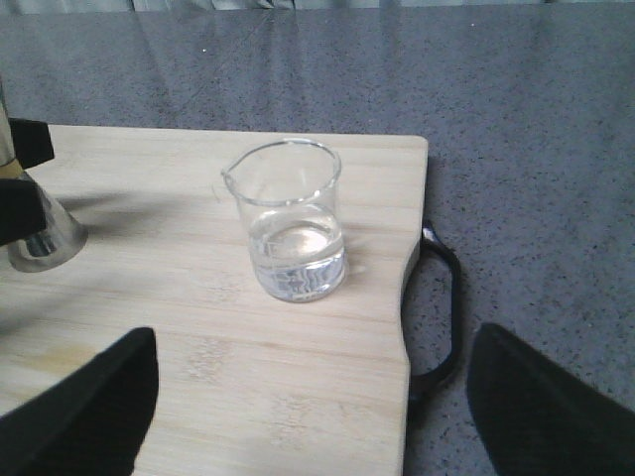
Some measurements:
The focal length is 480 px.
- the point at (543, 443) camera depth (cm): 9
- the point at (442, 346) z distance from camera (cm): 22
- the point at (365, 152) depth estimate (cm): 32
